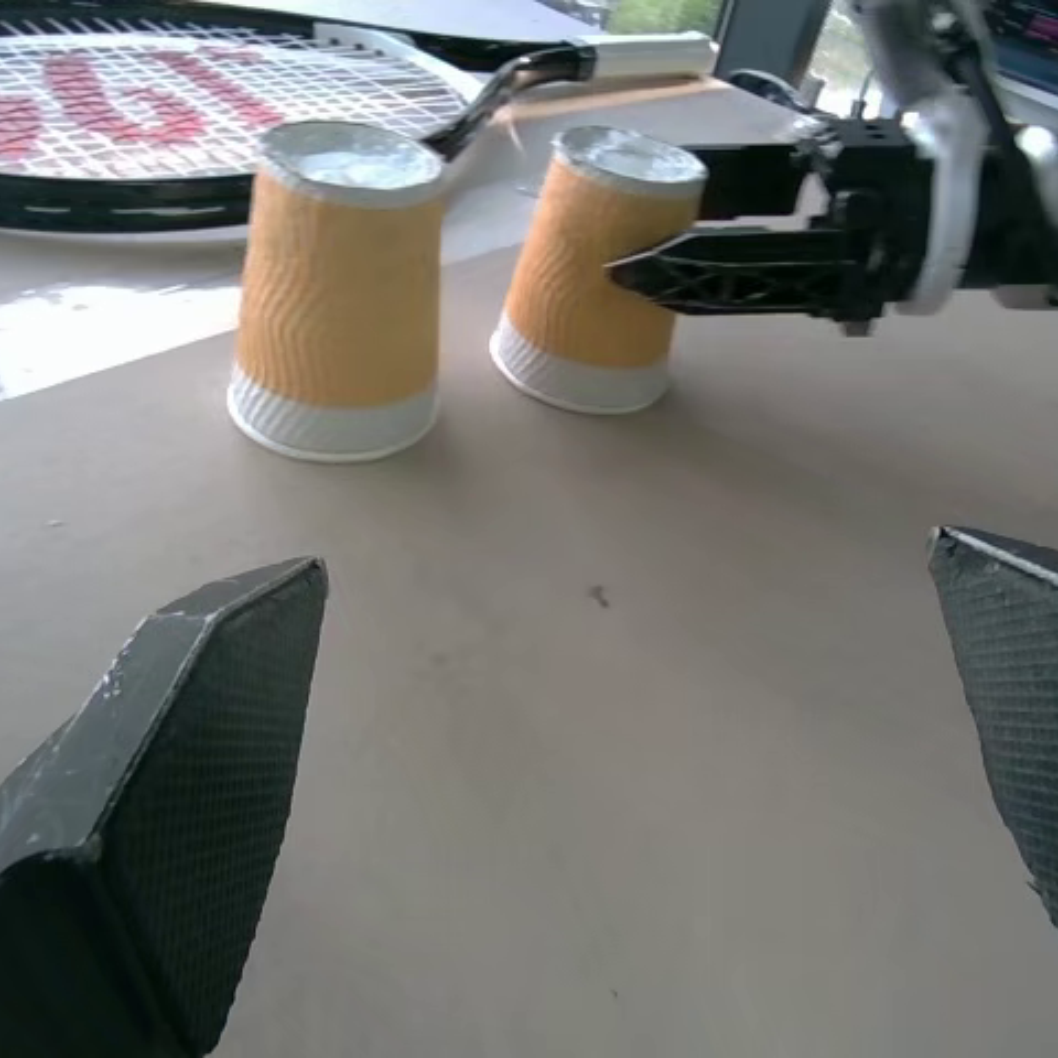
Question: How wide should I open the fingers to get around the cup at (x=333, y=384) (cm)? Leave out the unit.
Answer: 5.5

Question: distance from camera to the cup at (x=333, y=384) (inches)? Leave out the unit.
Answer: 9.9

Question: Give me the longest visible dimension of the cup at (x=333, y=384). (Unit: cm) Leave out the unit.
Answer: 9.7

